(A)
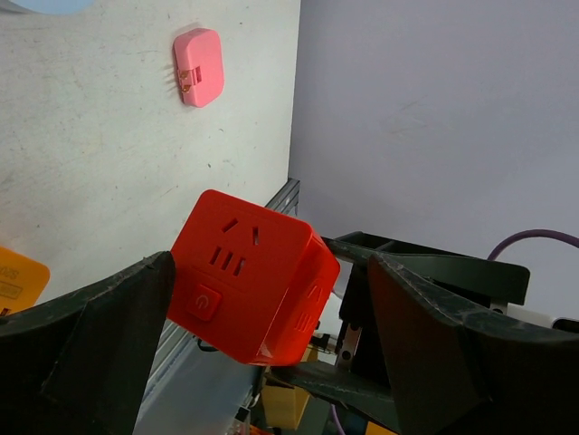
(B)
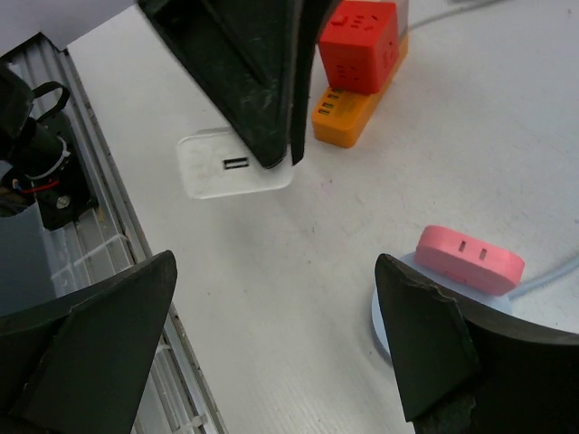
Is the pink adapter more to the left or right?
Right
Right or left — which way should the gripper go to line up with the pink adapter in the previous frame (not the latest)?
Left
